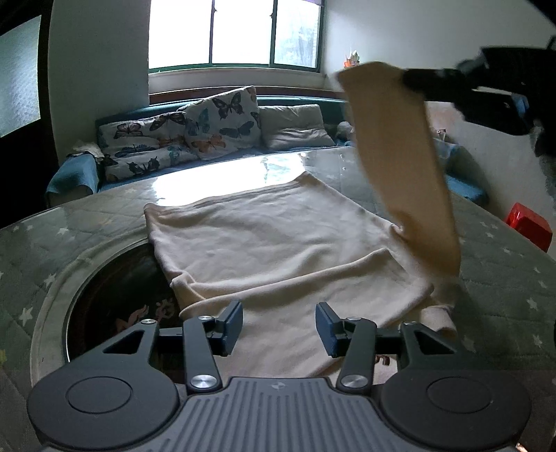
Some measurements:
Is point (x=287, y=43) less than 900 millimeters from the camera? no
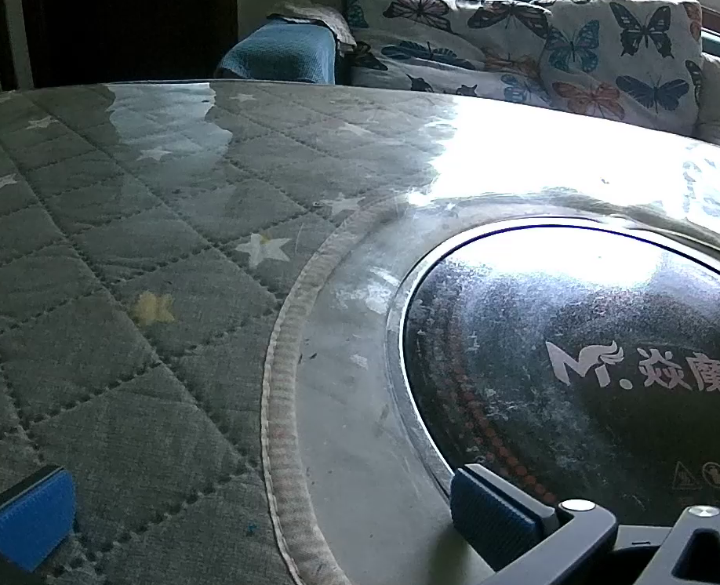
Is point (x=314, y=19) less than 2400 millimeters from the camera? yes
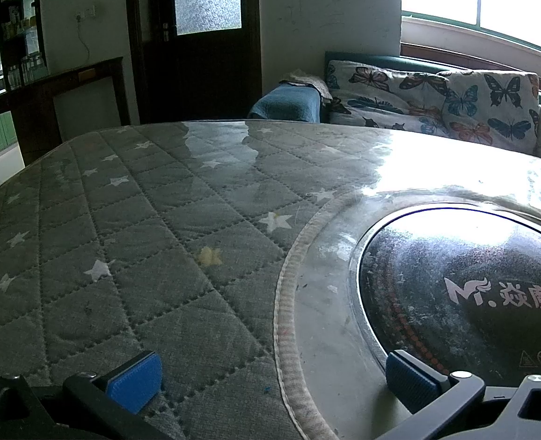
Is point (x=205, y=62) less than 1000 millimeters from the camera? no
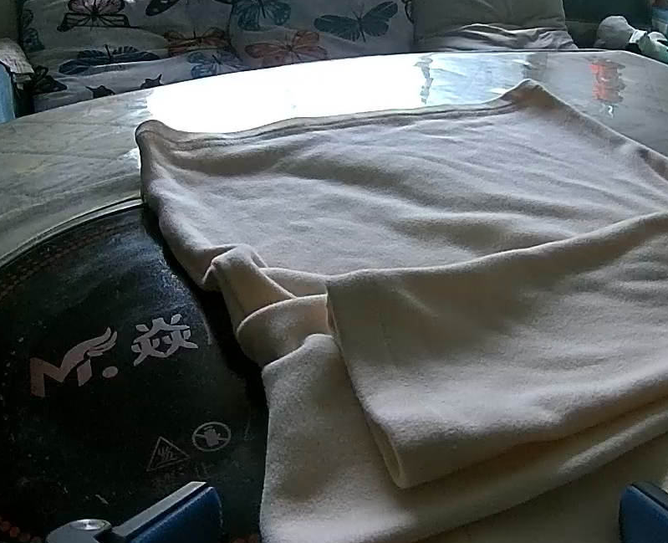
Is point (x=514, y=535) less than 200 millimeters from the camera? yes
